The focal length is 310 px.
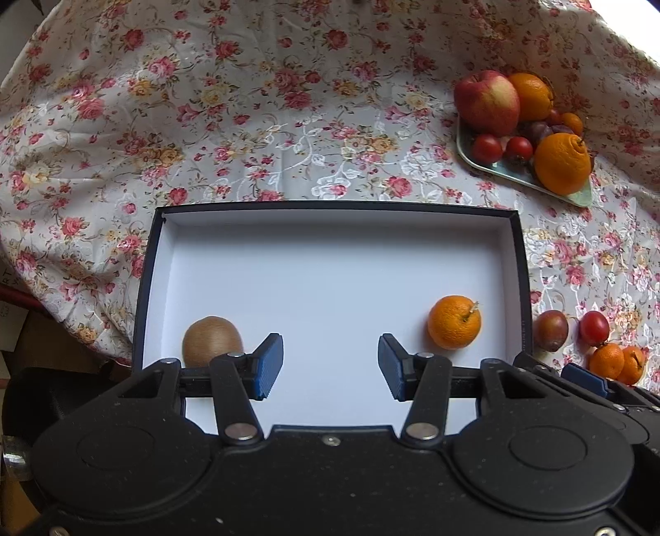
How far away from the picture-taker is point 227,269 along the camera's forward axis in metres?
0.26

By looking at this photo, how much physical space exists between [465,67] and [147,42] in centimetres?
36.8

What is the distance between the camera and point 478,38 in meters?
0.26

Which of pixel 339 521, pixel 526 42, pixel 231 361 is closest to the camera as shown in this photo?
pixel 339 521

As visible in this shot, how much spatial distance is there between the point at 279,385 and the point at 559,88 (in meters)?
0.47

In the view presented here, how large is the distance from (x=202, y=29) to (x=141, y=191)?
18.9 centimetres

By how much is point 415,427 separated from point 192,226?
27.5 cm

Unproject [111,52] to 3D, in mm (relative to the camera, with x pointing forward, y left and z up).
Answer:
(184, 218, 212)

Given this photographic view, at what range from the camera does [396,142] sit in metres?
0.30

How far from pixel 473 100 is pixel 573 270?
7.91 inches

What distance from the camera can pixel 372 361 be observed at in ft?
0.77

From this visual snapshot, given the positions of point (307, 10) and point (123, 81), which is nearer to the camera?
point (123, 81)

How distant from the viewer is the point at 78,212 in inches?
9.46

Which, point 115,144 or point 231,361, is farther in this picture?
point 115,144

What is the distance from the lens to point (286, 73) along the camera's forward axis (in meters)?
0.29

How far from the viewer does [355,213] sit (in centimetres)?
24.4

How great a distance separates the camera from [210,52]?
0.25 metres

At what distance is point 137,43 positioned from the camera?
199 millimetres

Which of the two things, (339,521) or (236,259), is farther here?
(236,259)

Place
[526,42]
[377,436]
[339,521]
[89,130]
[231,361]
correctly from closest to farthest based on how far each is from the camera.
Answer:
[339,521]
[377,436]
[231,361]
[89,130]
[526,42]

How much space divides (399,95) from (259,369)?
33.5 centimetres

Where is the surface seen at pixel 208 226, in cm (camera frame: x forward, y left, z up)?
(27.4, 11.8, 4.0)

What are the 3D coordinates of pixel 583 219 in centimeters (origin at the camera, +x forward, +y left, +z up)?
(26.2, -28.6, 5.6)
